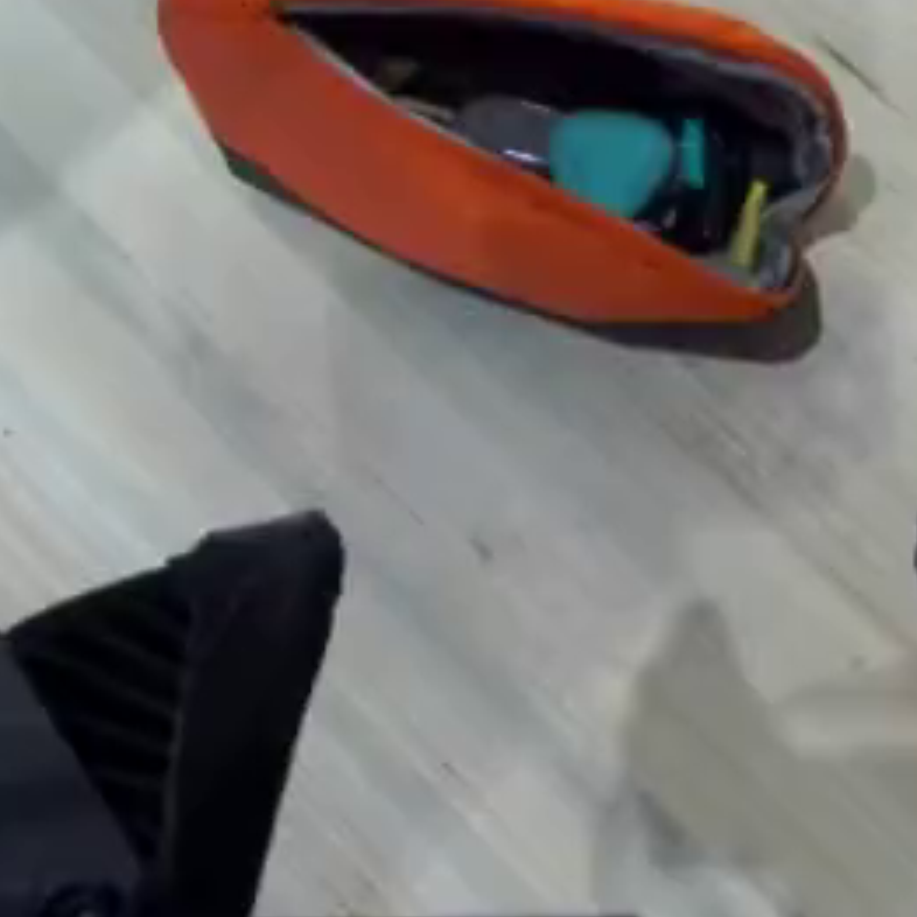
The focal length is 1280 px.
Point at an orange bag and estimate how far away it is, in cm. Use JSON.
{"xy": [337, 61], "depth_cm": 37.8}
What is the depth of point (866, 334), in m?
0.432
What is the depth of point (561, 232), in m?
0.373
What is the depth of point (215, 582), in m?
0.164
